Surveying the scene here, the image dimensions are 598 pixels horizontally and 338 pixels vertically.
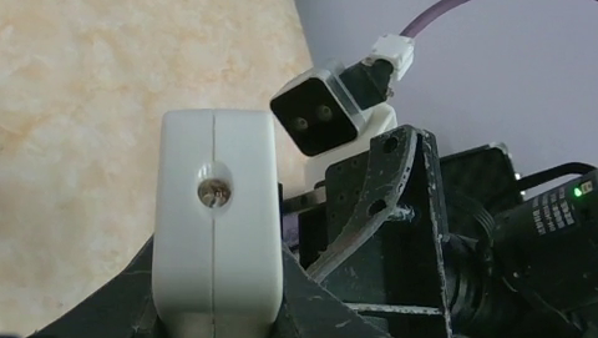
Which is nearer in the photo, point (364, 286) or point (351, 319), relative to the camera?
point (351, 319)

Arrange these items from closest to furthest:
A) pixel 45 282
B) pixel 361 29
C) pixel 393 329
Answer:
1. pixel 393 329
2. pixel 45 282
3. pixel 361 29

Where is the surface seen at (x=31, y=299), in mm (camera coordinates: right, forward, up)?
(-198, 372, -97)

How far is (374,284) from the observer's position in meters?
0.212

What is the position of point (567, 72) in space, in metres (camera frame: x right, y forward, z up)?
(0.348, 0.766, 0.126)

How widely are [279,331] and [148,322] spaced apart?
2.2 centimetres

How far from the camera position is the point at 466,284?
27.7 centimetres

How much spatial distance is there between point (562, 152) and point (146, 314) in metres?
0.785

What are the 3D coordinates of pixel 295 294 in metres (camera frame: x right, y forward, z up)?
(-0.001, 0.098, -0.023)

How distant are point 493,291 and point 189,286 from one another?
0.799ft

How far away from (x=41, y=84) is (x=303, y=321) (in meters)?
0.419

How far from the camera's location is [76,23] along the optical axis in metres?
0.482

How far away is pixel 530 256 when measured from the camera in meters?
0.278

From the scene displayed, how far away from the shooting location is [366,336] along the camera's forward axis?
0.081m

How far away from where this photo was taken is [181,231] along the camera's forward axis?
0.083 meters

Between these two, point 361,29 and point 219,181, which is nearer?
point 219,181

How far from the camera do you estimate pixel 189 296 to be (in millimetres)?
82

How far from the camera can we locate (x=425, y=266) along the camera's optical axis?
221 mm

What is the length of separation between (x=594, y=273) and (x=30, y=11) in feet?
1.466

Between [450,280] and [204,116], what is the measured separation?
0.202 m

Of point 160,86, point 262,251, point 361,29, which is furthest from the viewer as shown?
point 361,29

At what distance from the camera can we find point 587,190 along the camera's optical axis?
26.8cm

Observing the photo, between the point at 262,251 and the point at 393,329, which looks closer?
the point at 262,251
